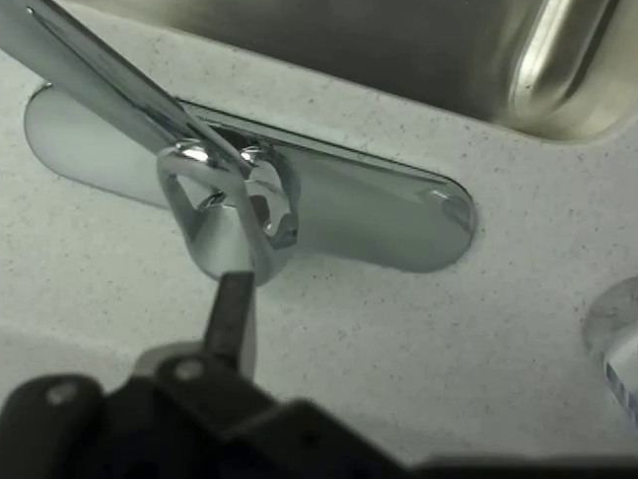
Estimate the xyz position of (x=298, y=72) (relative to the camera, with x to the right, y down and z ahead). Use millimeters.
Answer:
(-11, -89, 382)

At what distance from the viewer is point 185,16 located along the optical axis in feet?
1.618

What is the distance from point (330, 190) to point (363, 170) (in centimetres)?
2.1

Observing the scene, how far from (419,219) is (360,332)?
0.294 ft

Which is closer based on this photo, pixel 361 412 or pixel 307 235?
pixel 307 235

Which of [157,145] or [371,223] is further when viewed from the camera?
[371,223]

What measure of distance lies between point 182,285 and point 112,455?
326mm

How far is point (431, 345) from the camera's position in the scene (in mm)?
465

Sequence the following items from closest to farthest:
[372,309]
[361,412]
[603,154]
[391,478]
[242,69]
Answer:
[391,478], [242,69], [603,154], [372,309], [361,412]

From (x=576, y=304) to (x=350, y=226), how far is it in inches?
6.20

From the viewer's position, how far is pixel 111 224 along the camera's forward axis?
0.413m

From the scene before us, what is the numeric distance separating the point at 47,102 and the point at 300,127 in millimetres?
134

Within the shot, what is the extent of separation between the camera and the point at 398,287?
0.445 m

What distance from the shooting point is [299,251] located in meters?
0.415

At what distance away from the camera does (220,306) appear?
13.9 cm

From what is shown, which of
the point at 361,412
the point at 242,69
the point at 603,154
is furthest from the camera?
the point at 361,412

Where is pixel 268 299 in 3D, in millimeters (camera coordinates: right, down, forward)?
(-31, 37, 445)

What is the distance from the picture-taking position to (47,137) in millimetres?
381

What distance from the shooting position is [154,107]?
293 millimetres

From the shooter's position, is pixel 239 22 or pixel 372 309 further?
pixel 239 22

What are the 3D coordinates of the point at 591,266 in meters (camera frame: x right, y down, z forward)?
(0.165, 0.016, 0.444)

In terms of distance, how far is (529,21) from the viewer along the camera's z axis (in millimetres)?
512

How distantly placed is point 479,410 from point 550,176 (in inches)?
6.66
